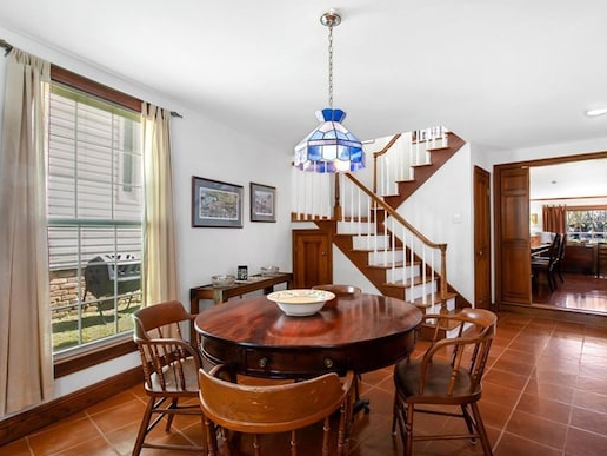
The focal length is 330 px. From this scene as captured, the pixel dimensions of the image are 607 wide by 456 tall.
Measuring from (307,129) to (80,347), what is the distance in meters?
3.00

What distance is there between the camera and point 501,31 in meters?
1.95

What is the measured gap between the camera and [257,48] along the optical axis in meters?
2.22

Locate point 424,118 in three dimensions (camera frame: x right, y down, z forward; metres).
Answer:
(1.31, -1.18, 3.52)

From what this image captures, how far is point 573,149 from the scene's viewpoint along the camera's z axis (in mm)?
4341

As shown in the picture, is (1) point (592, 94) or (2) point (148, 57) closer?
(2) point (148, 57)

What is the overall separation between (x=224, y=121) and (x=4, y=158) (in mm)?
2013

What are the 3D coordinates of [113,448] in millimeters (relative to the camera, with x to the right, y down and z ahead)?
(-1126, 1313, 2046)

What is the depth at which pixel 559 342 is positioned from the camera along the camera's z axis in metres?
3.59

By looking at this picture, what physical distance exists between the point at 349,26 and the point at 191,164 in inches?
81.3

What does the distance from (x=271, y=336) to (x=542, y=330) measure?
411cm

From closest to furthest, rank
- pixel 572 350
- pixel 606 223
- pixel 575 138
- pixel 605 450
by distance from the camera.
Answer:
pixel 605 450
pixel 572 350
pixel 575 138
pixel 606 223

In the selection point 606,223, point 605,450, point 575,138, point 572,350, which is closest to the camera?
point 605,450

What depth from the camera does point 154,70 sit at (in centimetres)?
257

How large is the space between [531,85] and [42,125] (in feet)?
12.0

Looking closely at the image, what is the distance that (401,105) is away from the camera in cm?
317

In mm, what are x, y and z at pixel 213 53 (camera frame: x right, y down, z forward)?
(-603, -1181, 2300)

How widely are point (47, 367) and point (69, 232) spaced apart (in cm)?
90

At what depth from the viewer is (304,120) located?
3641 mm

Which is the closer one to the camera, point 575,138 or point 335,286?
point 335,286

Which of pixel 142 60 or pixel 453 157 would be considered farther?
pixel 453 157

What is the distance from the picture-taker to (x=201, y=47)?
2.23m

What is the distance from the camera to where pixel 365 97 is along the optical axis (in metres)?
2.98
